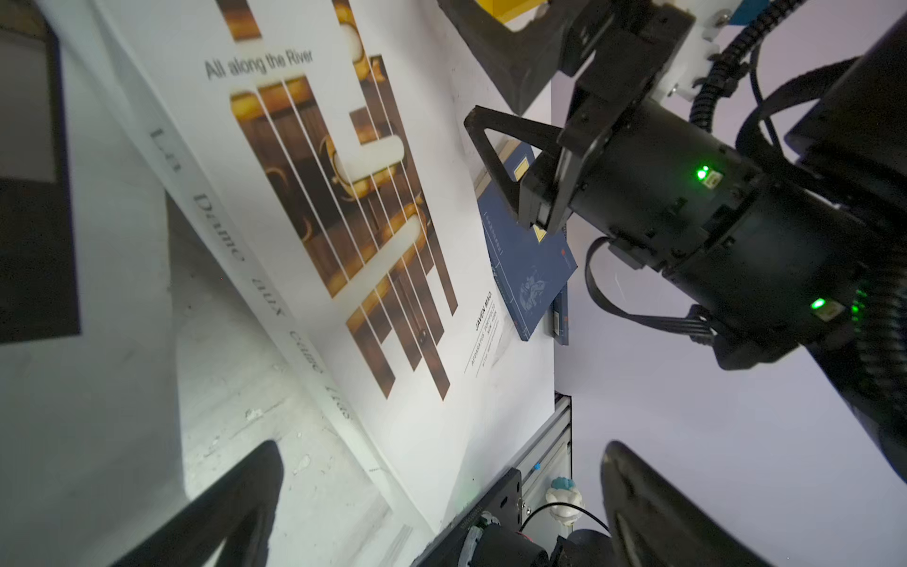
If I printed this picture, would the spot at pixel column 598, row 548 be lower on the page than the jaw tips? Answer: yep
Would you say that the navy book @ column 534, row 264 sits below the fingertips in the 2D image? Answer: nope
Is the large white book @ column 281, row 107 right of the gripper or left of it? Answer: left
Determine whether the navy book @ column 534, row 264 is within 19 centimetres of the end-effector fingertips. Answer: nope
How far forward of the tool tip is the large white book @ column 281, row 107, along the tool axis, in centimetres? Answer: 6.3
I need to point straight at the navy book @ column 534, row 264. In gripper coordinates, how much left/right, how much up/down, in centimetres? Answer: right 10.7 and down 7.2
